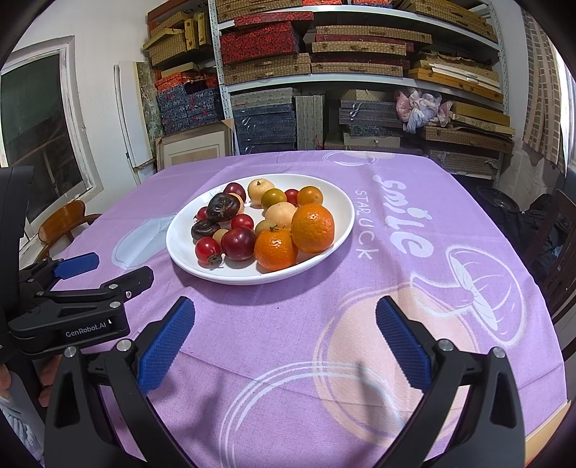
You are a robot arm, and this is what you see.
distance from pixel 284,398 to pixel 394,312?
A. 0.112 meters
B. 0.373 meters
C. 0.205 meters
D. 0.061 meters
A
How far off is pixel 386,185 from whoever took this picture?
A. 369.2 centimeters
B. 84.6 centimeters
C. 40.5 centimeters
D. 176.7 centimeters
C
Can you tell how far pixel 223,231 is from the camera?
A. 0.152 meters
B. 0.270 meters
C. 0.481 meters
B
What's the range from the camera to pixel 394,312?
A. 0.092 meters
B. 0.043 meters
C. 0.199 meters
A
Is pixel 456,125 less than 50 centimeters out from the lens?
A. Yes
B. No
B
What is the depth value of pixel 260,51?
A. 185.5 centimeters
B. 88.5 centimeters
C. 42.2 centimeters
B
